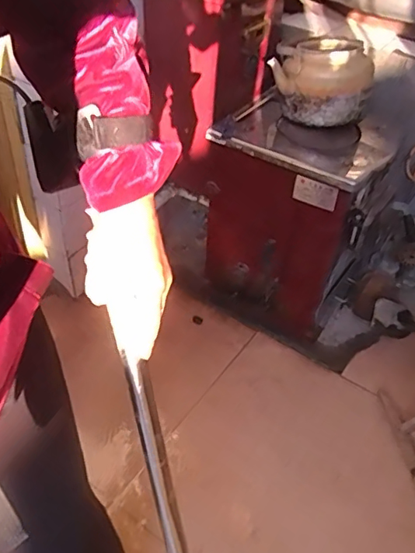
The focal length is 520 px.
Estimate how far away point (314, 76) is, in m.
1.119
